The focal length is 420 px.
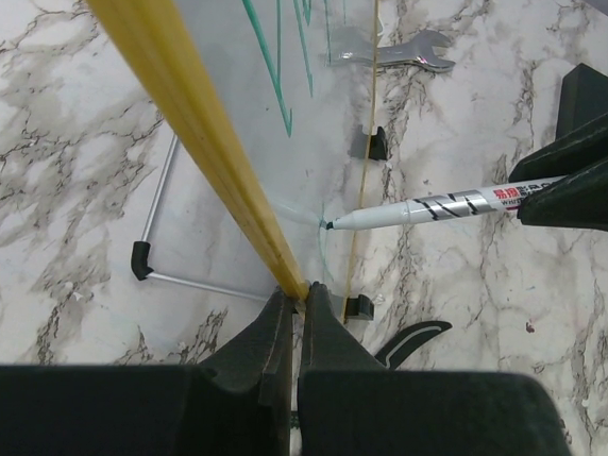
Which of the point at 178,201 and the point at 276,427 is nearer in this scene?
the point at 276,427

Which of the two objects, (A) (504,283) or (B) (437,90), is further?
(B) (437,90)

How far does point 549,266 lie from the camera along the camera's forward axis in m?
0.373

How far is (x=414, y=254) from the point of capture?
0.345m

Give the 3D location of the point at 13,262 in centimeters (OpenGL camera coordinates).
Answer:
(-18.9, -2.2, -27.5)

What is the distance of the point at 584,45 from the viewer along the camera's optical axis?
0.497m

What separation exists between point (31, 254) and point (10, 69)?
0.479 ft

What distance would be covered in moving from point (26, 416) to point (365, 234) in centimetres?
31.7

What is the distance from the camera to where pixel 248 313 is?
0.978 ft

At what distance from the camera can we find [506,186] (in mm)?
154

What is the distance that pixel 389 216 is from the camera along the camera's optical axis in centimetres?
15.8

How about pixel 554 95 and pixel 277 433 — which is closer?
pixel 277 433

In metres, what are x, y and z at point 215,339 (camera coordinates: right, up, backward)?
(-0.061, -0.077, -0.287)

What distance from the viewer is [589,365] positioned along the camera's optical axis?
348 mm

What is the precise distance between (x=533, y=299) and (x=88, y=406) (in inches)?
15.54

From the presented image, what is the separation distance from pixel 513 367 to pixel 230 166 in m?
0.338

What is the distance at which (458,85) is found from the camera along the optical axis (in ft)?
1.387

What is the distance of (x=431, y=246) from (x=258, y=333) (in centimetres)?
28.1

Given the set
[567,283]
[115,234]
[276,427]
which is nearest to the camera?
[276,427]

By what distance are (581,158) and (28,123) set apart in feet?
1.130

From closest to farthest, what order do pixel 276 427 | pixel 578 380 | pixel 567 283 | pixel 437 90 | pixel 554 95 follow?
pixel 276 427
pixel 578 380
pixel 567 283
pixel 437 90
pixel 554 95

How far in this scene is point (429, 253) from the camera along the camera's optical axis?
34.9 centimetres

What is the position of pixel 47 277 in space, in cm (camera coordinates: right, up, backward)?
(-16.8, -3.3, -27.6)
